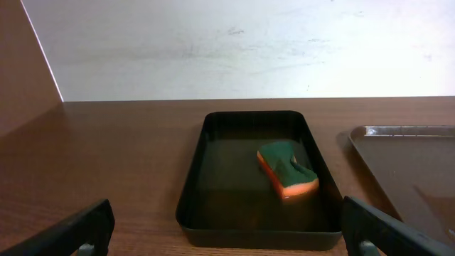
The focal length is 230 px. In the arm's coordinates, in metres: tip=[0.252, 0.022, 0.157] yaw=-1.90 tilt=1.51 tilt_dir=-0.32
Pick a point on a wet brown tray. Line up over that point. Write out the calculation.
Wet brown tray: pixel (407, 153)
Spot straight below the gripper: below the image
Error right in the image ≈ 0.293 m
Error up in the image ≈ 0.251 m
Image right, in the arm's axes = (cos(yaw), sin(yaw)) = (cos(-1.90), sin(-1.90)) = (-0.323, -0.946)
Image up, in the arm's axes = (-sin(yaw), cos(yaw)) = (0.946, -0.323)
Move = error right · image right + error up · image up = 0.293 · (-0.323, -0.946) + 0.251 · (0.946, -0.323) = (0.143, -0.358) m
Target = tip + move = (0.252, 0.022) + (0.143, -0.358) = (0.395, -0.336) m
Length of the move = √(0.143² + (-0.358)²) = 0.386 m
Already lined up (within 0.02 m)? 0.386 ≥ 0.02, so no
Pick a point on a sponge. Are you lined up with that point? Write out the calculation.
Sponge: pixel (294, 180)
Spot straight below the gripper: below the image
Error right in the image ≈ 0.081 m
Error up in the image ≈ 0.167 m
Image right, in the arm's axes = (cos(yaw), sin(yaw)) = (cos(-1.90), sin(-1.90)) = (-0.323, -0.946)
Image up, in the arm's axes = (-sin(yaw), cos(yaw)) = (0.946, -0.323)
Move = error right · image right + error up · image up = 0.081 · (-0.323, -0.946) + 0.167 · (0.946, -0.323) = (0.132, -0.131) m
Target = tip + move = (0.252, 0.022) + (0.132, -0.131) = (0.384, -0.109) m
Length of the move = √(0.132² + (-0.131)²) = 0.186 m
Lined up (within 0.02 m)? 0.186 ≥ 0.02, so no
